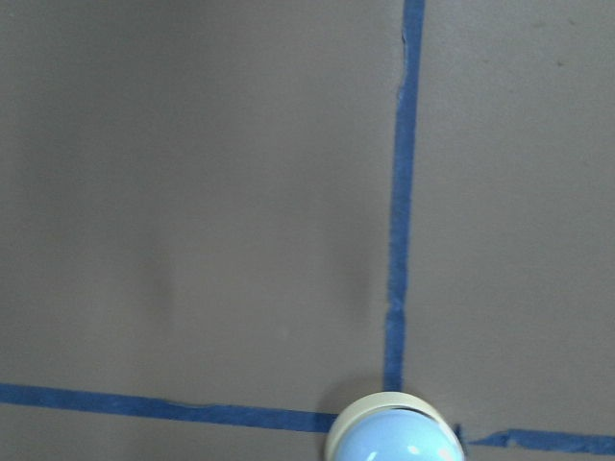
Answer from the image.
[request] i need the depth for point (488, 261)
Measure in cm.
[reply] The z-distance from the camera to point (488, 261) is 21.9 centimeters.
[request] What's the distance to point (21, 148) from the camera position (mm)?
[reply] Seen from the camera, point (21, 148) lies at a depth of 219 millimeters.
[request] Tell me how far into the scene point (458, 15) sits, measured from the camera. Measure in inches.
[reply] Looking through the camera, point (458, 15) is about 8.7 inches away.
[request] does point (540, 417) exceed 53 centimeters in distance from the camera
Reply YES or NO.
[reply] NO.
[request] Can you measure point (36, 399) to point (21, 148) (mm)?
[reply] As the crow flies, point (36, 399) to point (21, 148) is 123 millimeters.
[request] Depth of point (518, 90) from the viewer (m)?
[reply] The distance from the camera to point (518, 90) is 0.220 meters.
